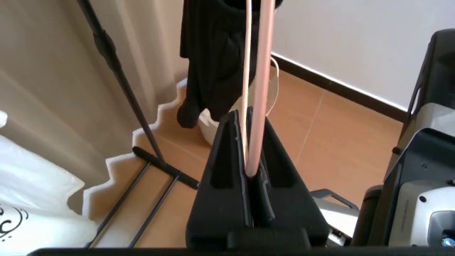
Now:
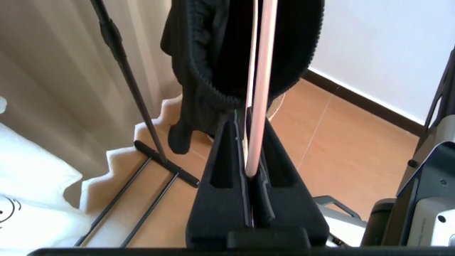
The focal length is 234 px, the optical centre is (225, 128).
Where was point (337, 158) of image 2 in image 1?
[333, 152]
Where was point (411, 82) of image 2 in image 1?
[400, 74]
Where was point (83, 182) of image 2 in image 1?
[84, 191]
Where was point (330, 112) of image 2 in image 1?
[323, 108]
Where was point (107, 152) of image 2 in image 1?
[107, 160]
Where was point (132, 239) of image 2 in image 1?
[136, 243]
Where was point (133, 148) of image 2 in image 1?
[132, 155]
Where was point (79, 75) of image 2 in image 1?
[76, 85]
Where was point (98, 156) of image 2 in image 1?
[98, 164]
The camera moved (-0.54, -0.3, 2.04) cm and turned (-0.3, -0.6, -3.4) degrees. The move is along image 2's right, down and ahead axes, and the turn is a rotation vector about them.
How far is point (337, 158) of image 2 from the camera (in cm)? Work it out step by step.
In image 1: (333, 152)
Lens distortion: small
With the camera's turn undone = (333, 152) rotated by (0.3, 0.6, 3.4) degrees = (334, 157)
Disparity in x = 334 - 337 = -3 px, too small to triangulate
Depth by eye ~ 126.4 cm
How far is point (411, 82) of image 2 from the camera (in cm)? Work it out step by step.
In image 1: (400, 74)
Lens distortion: small
With the camera's turn undone = (400, 74) rotated by (0.3, 0.6, 3.4) degrees = (407, 83)
Disparity in x = 407 - 411 = -4 px, too small to triangulate
Depth by eye ~ 114.1 cm
